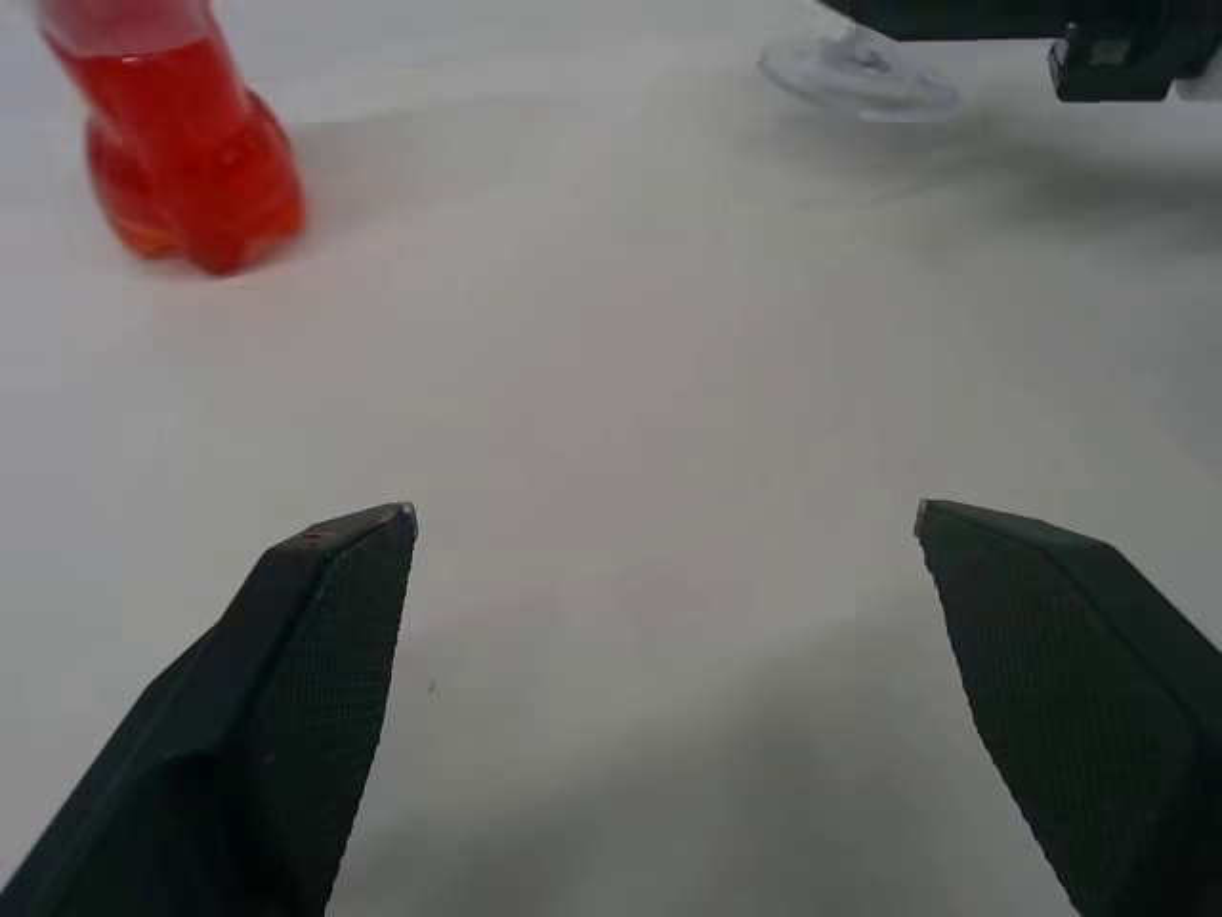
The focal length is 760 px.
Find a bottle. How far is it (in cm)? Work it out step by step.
Pixel: (170, 142)
Edges: (87, 153), (258, 95)
Span in the image = √((258 − 87)² + (153 − 95)²) = 181 px
True span ≈ 4.9 cm
Depth = focal length × true span ÷ span in the image = 760 × 4.9 ÷ 181 = 20.6 cm
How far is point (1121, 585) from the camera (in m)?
0.071
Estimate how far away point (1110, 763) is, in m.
0.066
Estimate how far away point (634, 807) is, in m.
0.114
